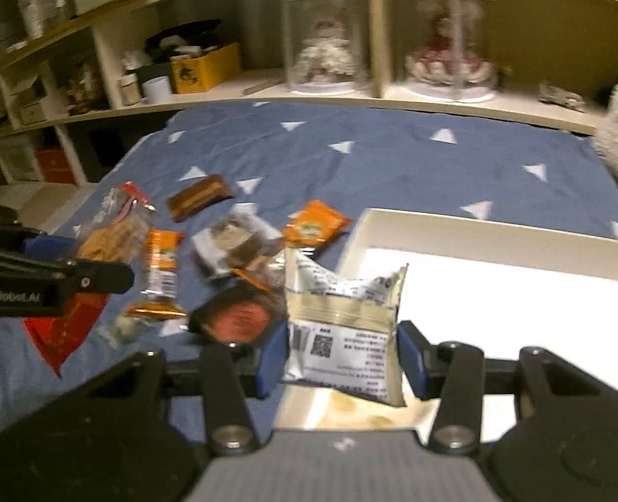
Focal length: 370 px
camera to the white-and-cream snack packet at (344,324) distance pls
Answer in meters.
It's about 0.132 meters away.
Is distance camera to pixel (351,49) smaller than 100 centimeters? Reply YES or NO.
YES
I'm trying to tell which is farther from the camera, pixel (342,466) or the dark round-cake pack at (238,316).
The dark round-cake pack at (238,316) is more distant.
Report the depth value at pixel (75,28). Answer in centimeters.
It's about 71.8 centimeters away.
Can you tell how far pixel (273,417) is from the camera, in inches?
Somewhere near 11.0 inches.
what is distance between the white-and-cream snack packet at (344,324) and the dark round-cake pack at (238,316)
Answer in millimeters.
About 212 millimeters.
